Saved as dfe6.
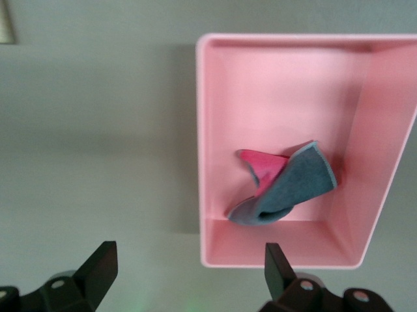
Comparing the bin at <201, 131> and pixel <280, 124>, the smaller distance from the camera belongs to the bin at <201, 131>.
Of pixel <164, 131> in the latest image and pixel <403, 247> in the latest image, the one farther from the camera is pixel <403, 247> in the latest image.
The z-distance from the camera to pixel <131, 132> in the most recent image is 39.7 cm.
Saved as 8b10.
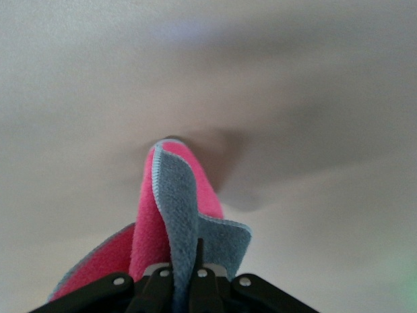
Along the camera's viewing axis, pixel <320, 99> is 22.4 cm out.
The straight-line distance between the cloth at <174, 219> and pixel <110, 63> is 13.6 cm.
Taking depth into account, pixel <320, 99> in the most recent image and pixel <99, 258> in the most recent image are 21.2 cm apart.
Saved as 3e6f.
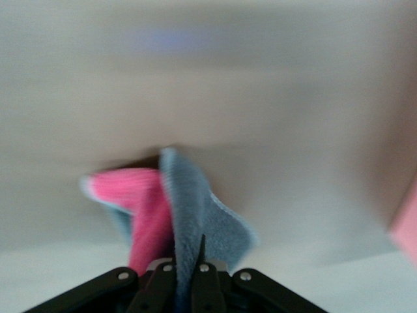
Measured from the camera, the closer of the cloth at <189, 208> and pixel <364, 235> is the cloth at <189, 208>.
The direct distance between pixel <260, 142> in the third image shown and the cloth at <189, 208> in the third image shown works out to 8.7 cm.
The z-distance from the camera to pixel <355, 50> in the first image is 34.2 cm.
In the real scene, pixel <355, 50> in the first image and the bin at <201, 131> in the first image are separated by 24.5 cm, point to point.
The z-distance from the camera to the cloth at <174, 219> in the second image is 13.8 cm.
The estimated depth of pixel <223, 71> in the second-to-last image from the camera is 20.9 cm.
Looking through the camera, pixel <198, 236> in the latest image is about 13.4 cm away.
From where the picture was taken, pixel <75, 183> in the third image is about 18.3 cm away.
